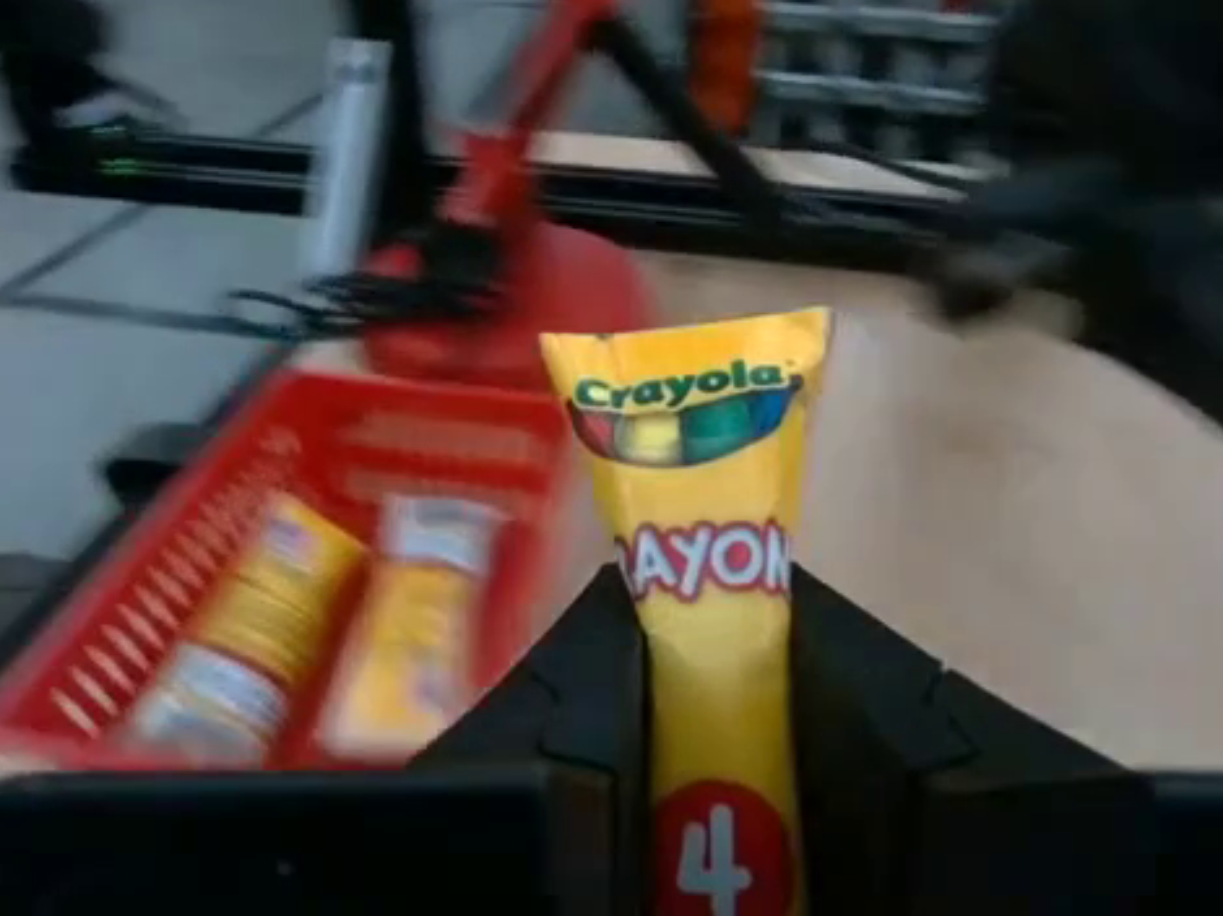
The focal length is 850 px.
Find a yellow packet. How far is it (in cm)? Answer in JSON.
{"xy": [212, 709], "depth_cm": 22.3}
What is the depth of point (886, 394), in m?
0.397
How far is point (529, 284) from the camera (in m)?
0.406
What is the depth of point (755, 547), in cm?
8.6
